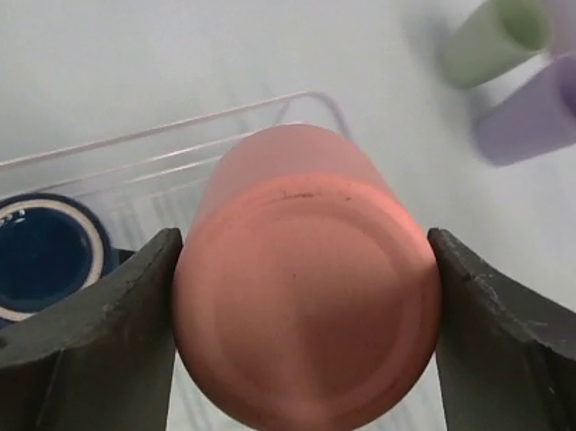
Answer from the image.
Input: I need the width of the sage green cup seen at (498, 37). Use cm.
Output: Probably around 7.0 centimetres.
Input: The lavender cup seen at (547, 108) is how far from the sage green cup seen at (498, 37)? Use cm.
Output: Roughly 8.6 centimetres.
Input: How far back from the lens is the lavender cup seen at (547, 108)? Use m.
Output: I'd say 0.506 metres.
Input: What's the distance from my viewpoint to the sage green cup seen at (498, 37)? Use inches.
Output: Its depth is about 20.9 inches.
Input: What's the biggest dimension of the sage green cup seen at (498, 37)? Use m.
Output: Somewhere around 0.117 metres.
